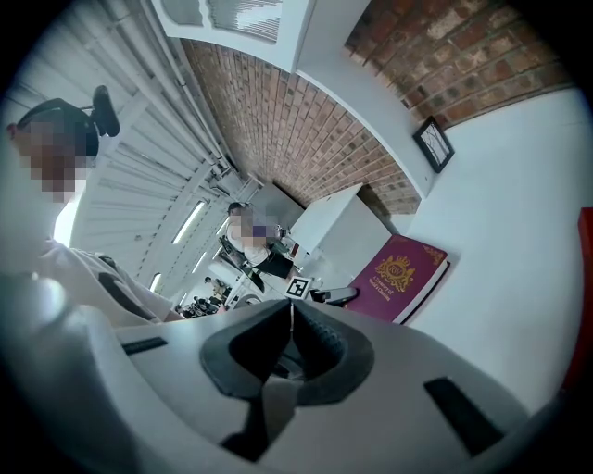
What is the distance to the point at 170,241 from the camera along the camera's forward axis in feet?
8.946

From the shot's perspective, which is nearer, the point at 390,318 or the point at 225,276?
the point at 390,318

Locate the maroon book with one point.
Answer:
(401, 276)

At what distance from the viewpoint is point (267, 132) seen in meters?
1.113

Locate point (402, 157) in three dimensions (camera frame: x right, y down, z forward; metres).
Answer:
(0.290, -0.212, 0.303)

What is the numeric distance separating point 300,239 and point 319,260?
1.172 meters

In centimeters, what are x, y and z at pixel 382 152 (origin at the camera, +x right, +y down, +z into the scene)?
(44.8, -43.6, 61.0)

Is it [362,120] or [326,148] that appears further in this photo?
[326,148]

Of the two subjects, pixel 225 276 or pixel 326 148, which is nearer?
pixel 326 148

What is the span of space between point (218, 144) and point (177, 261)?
3745 mm

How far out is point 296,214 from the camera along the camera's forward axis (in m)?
2.424

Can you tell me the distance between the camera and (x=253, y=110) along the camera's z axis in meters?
0.909

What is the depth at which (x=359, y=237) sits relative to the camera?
37.14 inches

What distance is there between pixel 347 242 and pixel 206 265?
4.359 m

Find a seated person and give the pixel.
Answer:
(249, 245)

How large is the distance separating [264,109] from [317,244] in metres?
1.082

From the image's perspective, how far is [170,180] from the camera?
1884 millimetres

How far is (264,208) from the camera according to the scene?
2338 mm

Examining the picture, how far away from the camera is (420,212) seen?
338 mm
